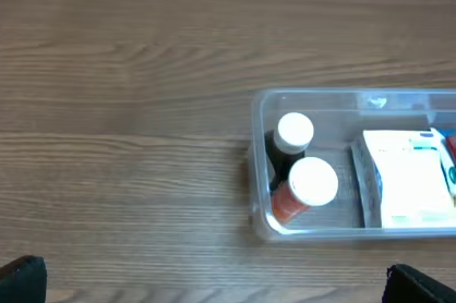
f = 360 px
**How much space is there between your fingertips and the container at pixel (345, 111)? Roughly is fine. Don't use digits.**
Thirty centimetres

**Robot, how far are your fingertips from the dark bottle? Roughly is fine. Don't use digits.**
Twenty centimetres

